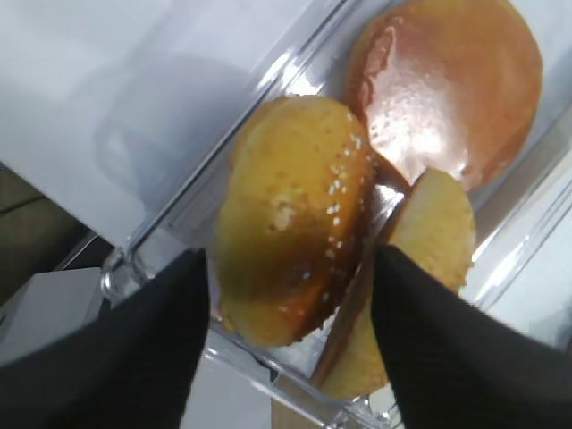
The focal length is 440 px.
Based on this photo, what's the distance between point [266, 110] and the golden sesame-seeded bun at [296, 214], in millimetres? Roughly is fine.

About 41 millimetres

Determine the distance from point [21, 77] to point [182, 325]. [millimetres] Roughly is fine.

About 123 millimetres

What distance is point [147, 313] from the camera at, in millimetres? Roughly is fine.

About 83 millimetres

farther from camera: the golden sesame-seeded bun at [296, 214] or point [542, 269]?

Point [542, 269]

